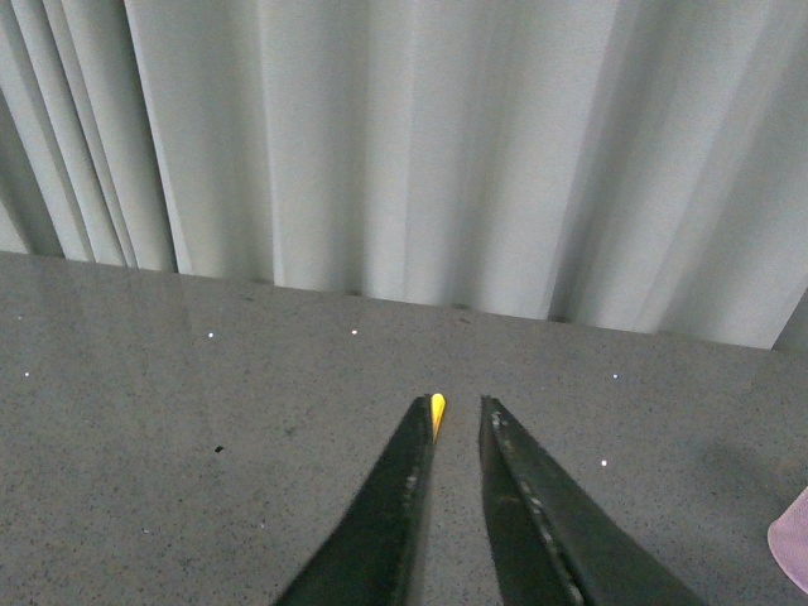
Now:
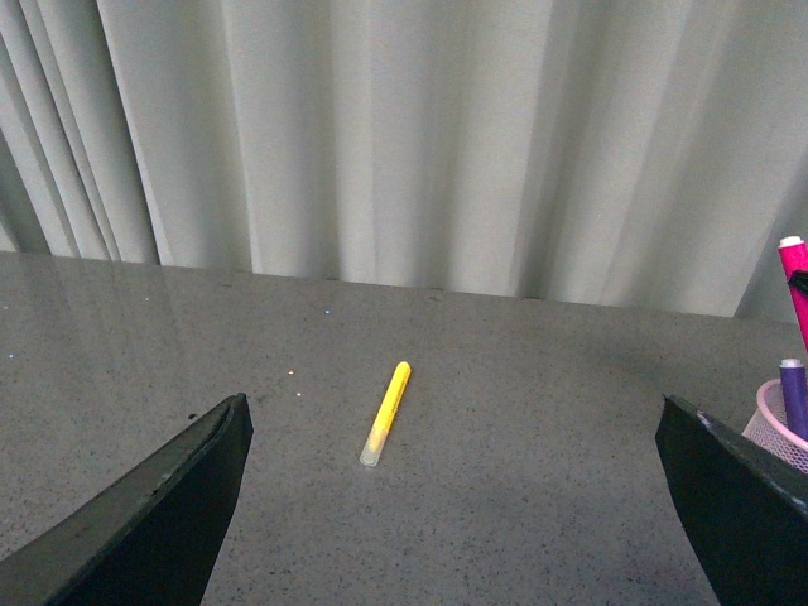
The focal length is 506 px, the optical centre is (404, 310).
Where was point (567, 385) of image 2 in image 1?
[606, 423]
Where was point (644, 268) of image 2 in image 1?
[682, 295]
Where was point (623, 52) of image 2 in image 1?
[681, 74]
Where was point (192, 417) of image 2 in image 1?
[219, 450]
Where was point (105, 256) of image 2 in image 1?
[121, 263]
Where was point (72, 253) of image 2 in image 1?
[87, 257]
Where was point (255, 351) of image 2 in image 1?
[281, 375]
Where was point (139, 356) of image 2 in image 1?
[160, 378]
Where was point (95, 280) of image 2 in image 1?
[111, 289]
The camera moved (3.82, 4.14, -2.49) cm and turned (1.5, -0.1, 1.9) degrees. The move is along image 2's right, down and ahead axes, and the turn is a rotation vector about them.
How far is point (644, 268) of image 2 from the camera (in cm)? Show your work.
Match in image 1: (682, 295)
Lens distortion: small
With the camera's turn undone = (682, 295) rotated by (-1.5, 0.1, -1.9) degrees = (683, 299)
Parallax in x = 683 - 644 = 39 px
Pixels from centre = 683 - 404 = 279 px
Depth = (focal length * move right - pixels from centre * move ahead) / parallax = (506 * 3.82 - 279 * (-2.49)) / 39 = (1932.92 - (-694.71)) / 39 = 2627.63 / 39 = 67.4 cm
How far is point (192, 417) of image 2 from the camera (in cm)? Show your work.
Match in image 1: (219, 450)
Lens distortion: small
With the camera's turn undone = (219, 450) rotated by (-1.5, 0.1, -1.9) degrees = (224, 470)
Parallax in y = 470 - 417 = 53 px
Pixels from centre = 470 - 310 = 160 px
Depth = (focal length * move down - pixels from centre * move ahead) / parallax = (506 * 4.14 - 160 * (-2.49)) / 53 = (2094.84 - (-398.4)) / 53 = 2493.24 / 53 = 47.0 cm
